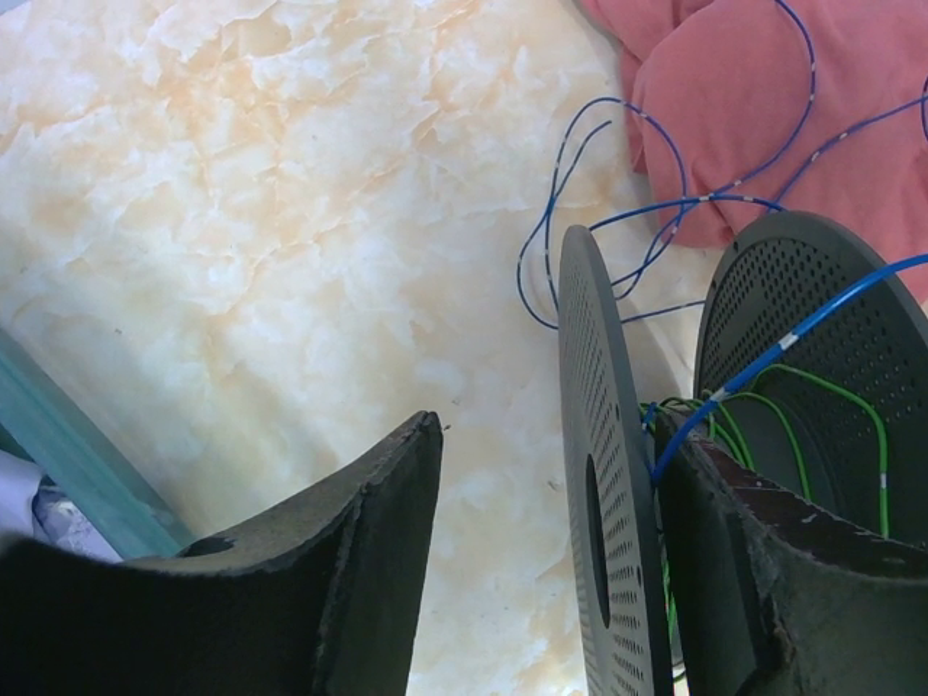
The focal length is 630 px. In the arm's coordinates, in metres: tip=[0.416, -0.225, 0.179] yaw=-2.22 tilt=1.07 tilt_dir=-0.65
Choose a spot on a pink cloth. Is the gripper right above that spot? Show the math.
Pink cloth: pixel (714, 51)
Going straight down, the gripper lands at: (548, 454)
Error right in the image: about 0.074 m
Error up in the image: about 0.174 m
Image right, in the arm's axes = (cos(yaw), sin(yaw)) = (cos(-2.22), sin(-2.22)) = (-0.605, -0.797)
Image up, in the arm's axes = (-sin(yaw), cos(yaw)) = (0.797, -0.605)
Move = error right * image right + error up * image up = 0.074 * (-0.605, -0.797) + 0.174 * (0.797, -0.605) = (0.094, -0.164) m
Target = tip + move = (0.416, -0.225) + (0.094, -0.164) = (0.510, -0.389) m
Length of the move = sqrt(0.094^2 + (-0.164)^2) = 0.189 m
Lined up (within 0.02 m)? 0.189 >= 0.02, so no
